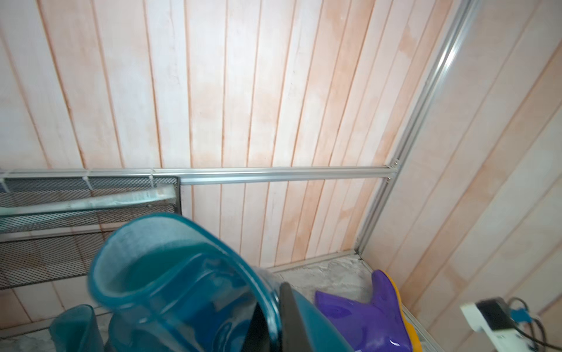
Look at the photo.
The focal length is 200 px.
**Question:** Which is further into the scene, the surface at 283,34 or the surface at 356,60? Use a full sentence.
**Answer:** Seen from the camera, of the surface at 283,34 and the surface at 356,60 the further one is the surface at 356,60.

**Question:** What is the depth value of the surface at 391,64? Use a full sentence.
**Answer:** Relative to the camera, the surface at 391,64 sits at a depth of 56.7 centimeters.

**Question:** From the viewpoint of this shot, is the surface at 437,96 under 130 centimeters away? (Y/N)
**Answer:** Y

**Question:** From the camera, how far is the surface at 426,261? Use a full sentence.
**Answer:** Relative to the camera, the surface at 426,261 sits at a depth of 67.1 centimeters.

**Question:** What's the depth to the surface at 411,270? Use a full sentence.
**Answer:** The picture puts the surface at 411,270 at a depth of 71.5 centimeters.

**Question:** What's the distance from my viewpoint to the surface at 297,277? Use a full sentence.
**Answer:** Along the camera's viewing axis, the surface at 297,277 is 70.7 centimeters out.

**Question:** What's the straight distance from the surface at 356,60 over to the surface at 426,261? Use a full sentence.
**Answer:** The real-world distance between the surface at 356,60 and the surface at 426,261 is approximately 64.8 centimeters.

